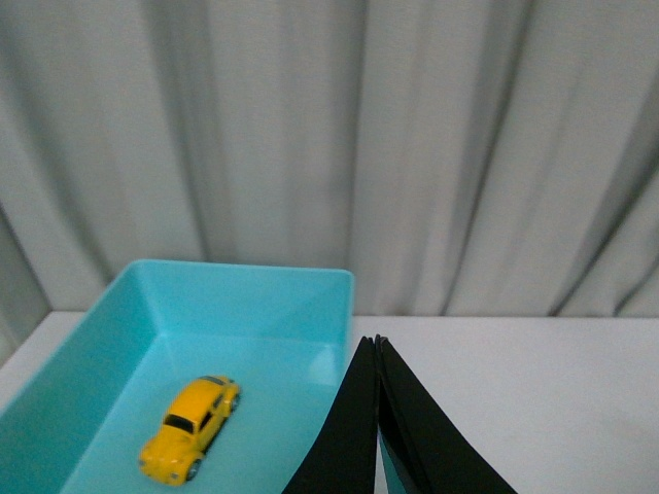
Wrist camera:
[request] Is point (505, 407) nearer than 60 centimeters to the camera or not?
A. No
B. Yes
[reply] B. Yes
[request] What's the depth to point (195, 469)?
A. 34.3 centimeters
B. 56.9 centimeters
[reply] A. 34.3 centimeters
[request] Where along the depth axis is the toy @ (188, 429), counting from the camera?
A. 34.8 centimeters
B. 24.8 centimeters
C. 48.8 centimeters
[reply] A. 34.8 centimeters
[request] is point (116, 391) further away than 60 centimeters from cam
A. No
B. Yes
[reply] A. No
[request] How far away from the viewer does point (600, 160) sit?
A. 19.9 centimeters
B. 37.9 centimeters
[reply] B. 37.9 centimeters
